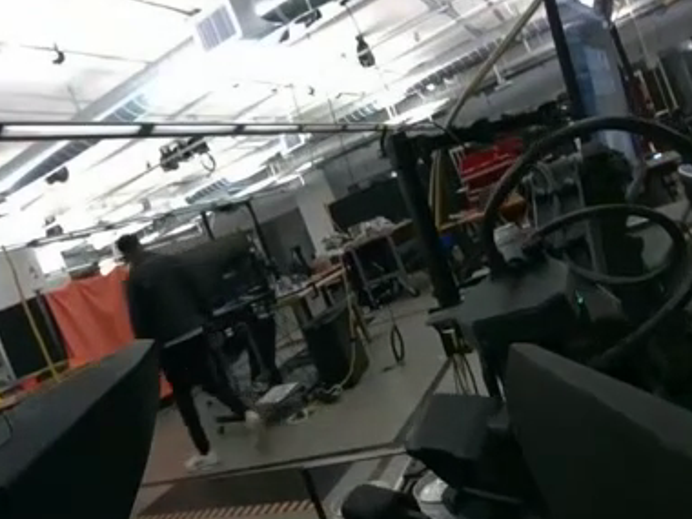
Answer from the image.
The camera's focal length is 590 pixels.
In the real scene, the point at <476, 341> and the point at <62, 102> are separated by 4.53 metres, point to point.
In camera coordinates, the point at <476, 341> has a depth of 0.32 metres.
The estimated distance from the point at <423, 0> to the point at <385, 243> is 2.04 metres.
